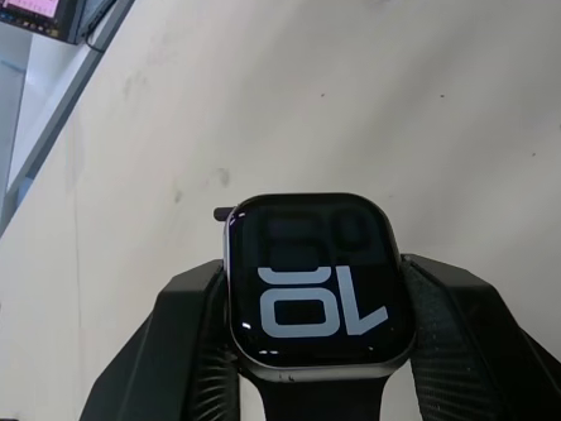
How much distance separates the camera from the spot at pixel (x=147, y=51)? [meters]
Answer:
0.510 meters.
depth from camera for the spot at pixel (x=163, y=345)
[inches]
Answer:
2.6 inches.
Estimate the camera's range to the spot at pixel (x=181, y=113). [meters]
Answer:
0.387 meters.
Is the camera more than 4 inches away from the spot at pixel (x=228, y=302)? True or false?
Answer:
False.
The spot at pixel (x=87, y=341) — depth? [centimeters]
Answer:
37.8 centimeters.
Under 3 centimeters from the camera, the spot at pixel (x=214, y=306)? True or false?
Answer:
False.
